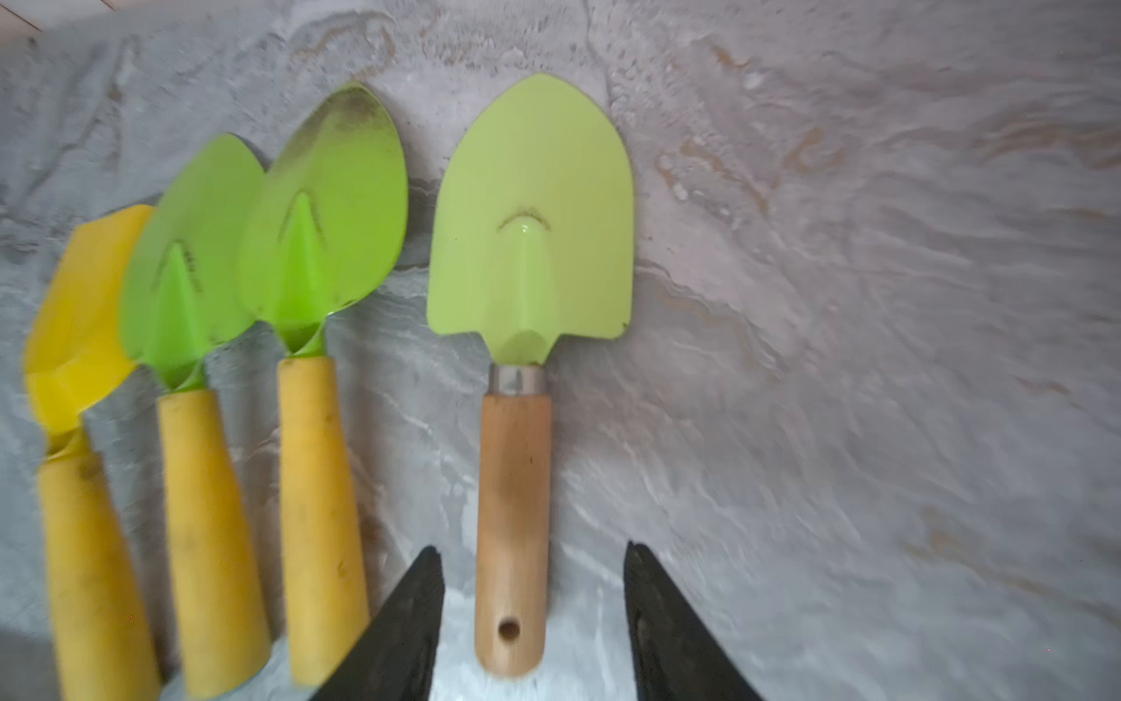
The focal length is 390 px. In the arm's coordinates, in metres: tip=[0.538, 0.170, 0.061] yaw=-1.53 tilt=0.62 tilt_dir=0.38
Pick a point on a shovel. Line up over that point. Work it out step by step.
Shovel: at (531, 273)
Spot straight below the gripper: (567, 519)
Error right in the image ≈ -0.008 m
Error up in the image ≈ 0.075 m
Image right, in the arm's axes = (cos(yaw), sin(yaw)) = (cos(-1.53), sin(-1.53)) = (0.041, -0.999)
Image up, in the arm's axes = (-sin(yaw), cos(yaw)) = (0.999, 0.041)
Move = error right · image right + error up · image up = -0.008 · (0.041, -0.999) + 0.075 · (0.999, 0.041) = (0.075, 0.011) m
Target = tip + move = (0.538, 0.170) + (0.075, 0.011) = (0.613, 0.181) m
Distance to move = √(0.075² + 0.011²) = 0.076 m
Lined up before moving (within 0.02 m)? 0.076 ≥ 0.02, so no
